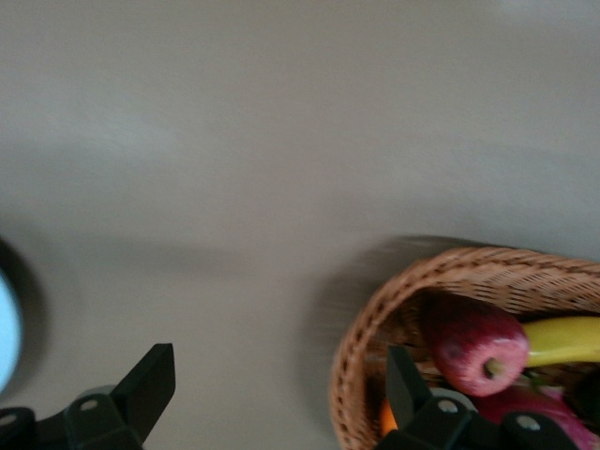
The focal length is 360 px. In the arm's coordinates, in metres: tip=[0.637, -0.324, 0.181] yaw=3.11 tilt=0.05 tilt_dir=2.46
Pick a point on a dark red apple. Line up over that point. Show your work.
Dark red apple: pixel (478, 344)
Spot straight below the gripper: (285, 273)
Error right in the picture ~ 0.143 m
Error up in the picture ~ -0.037 m
Picture right, in the arm's axes = (cos(yaw), sin(yaw)) = (cos(3.11), sin(3.11)) = (-1.000, 0.032)
Picture up, in the arm's axes = (-sin(yaw), cos(yaw)) = (-0.032, -1.000)
Move = error right * picture right + error up * picture up = 0.143 * (-1.000, 0.032) + (-0.037) * (-0.032, -1.000) = (-0.142, 0.042) m
New position = tip + move = (0.637, -0.324) + (-0.142, 0.042) = (0.495, -0.282) m
Length of the move = sqrt((-0.142)**2 + 0.042**2) = 0.148 m
Lined up already (within 0.02 m)? 0.148 >= 0.02, so no
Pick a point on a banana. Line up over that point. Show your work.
Banana: pixel (561, 339)
Spot straight below the gripper: (285, 273)
Error right in the picture ~ 0.241 m
Error up in the picture ~ -0.056 m
Picture right, in the arm's axes = (cos(yaw), sin(yaw)) = (cos(3.11), sin(3.11)) = (-1.000, 0.032)
Picture up, in the arm's axes = (-sin(yaw), cos(yaw)) = (-0.032, -1.000)
Move = error right * picture right + error up * picture up = 0.241 * (-1.000, 0.032) + (-0.056) * (-0.032, -1.000) = (-0.239, 0.064) m
New position = tip + move = (0.637, -0.324) + (-0.239, 0.064) = (0.398, -0.260) m
Length of the move = sqrt((-0.239)**2 + 0.064**2) = 0.247 m
Lined up already (within 0.02 m)? 0.247 >= 0.02, so no
